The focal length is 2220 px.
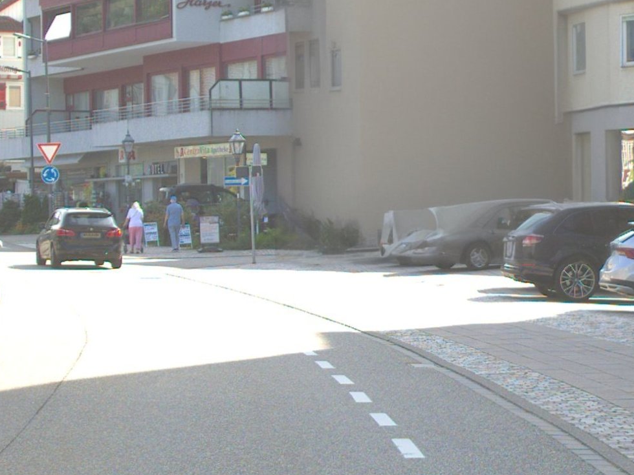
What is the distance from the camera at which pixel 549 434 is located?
15.5 m

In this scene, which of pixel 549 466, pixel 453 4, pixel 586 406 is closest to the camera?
pixel 549 466

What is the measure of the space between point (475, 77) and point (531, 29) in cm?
366

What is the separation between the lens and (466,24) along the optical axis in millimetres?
79059

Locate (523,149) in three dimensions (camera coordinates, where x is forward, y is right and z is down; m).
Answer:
(76.37, 7.12, -3.02)

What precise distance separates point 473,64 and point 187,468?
216 ft

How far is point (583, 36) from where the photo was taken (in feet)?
241

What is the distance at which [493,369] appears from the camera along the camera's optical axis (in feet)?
72.1

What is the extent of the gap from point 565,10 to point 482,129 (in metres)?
6.05

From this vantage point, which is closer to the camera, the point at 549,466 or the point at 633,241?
the point at 549,466

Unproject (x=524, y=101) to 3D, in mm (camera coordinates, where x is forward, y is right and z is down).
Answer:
(74273, 6959, -4560)

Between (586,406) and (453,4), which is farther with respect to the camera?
(453,4)

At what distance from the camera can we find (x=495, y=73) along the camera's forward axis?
3051 inches

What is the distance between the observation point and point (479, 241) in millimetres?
49210

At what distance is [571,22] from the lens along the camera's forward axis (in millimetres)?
73737

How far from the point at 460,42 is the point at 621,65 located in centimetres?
914

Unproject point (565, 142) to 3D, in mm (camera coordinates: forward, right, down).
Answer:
(74128, 8320, -3177)

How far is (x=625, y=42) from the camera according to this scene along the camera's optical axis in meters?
71.3

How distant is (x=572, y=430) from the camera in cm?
1598

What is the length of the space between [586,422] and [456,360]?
7389 millimetres

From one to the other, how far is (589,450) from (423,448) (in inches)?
43.6

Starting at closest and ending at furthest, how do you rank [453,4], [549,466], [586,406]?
[549,466], [586,406], [453,4]
